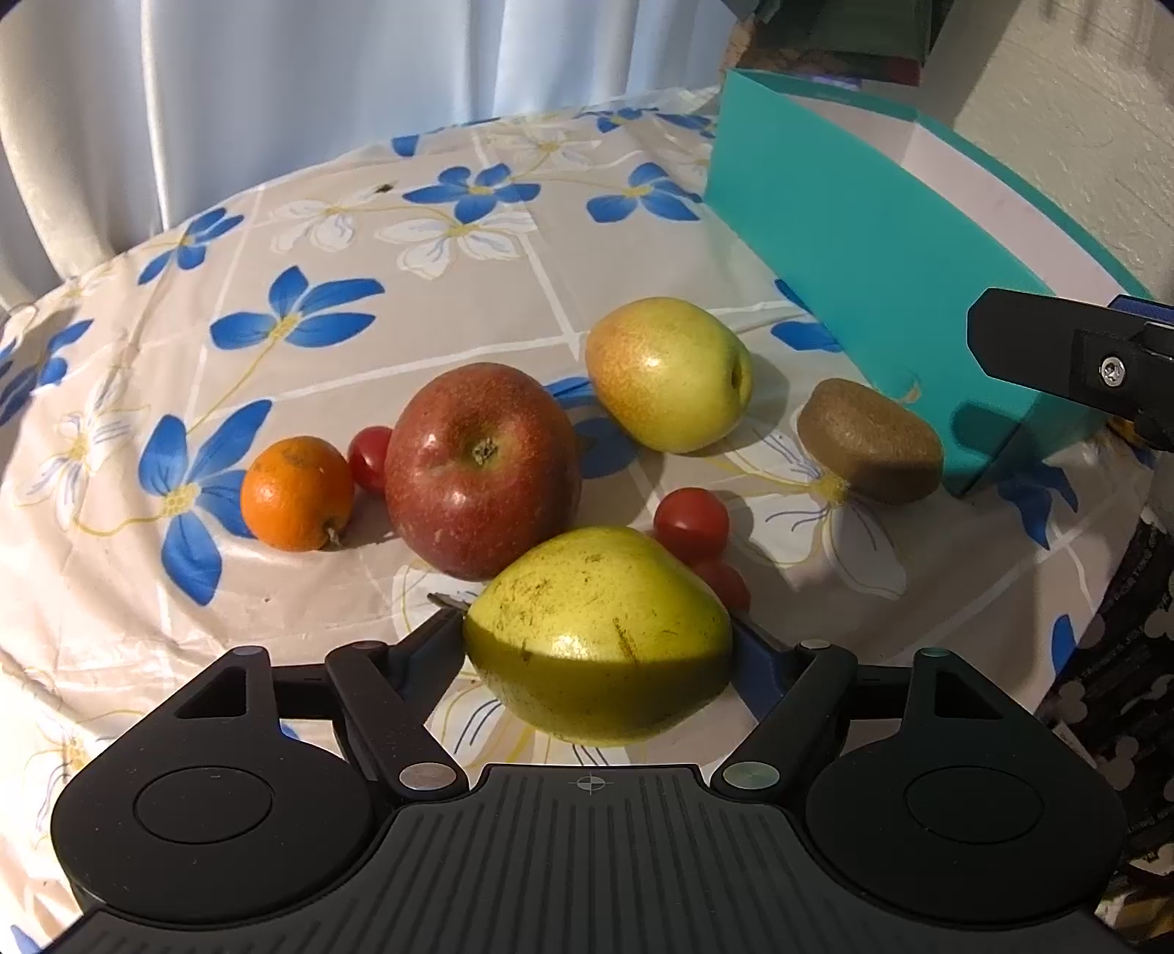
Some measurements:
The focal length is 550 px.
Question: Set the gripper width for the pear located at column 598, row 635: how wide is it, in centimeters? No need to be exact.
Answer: 5 cm

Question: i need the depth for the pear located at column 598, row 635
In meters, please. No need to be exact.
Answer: 0.11 m

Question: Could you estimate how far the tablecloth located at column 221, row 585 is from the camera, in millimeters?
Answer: 174 mm

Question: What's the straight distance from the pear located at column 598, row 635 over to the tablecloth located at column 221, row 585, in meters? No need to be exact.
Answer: 0.15 m

